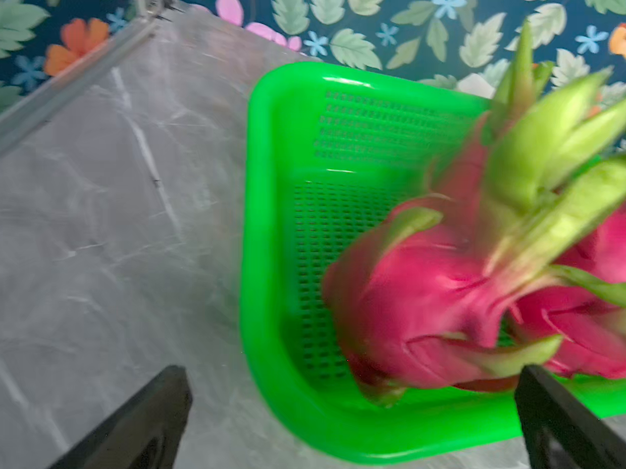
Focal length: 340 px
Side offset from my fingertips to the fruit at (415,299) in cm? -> right by 2.9 centimetres
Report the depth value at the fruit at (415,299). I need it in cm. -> approximately 17.5 centimetres
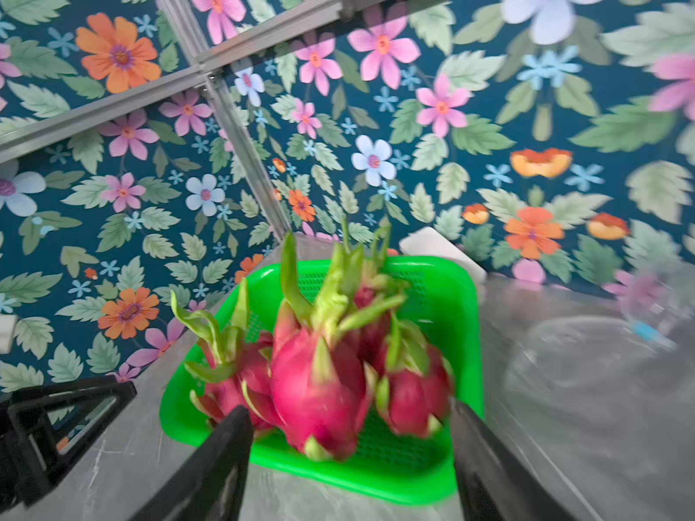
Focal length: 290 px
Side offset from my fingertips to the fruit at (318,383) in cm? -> left by 2.0 centimetres
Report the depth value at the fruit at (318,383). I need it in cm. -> approximately 23.0 centimetres
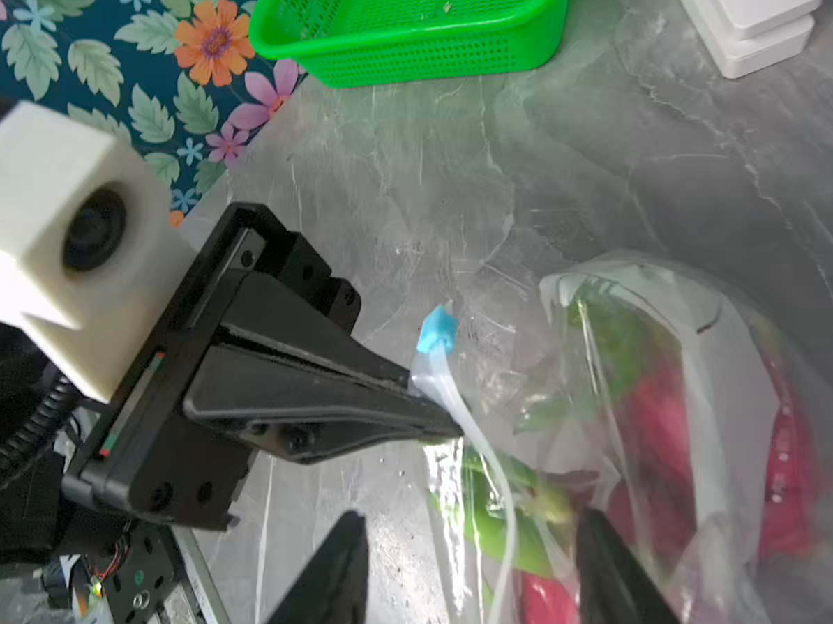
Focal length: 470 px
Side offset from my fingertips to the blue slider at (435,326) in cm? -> left by 0.8 centimetres
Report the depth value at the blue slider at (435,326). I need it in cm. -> approximately 15.5 centimetres
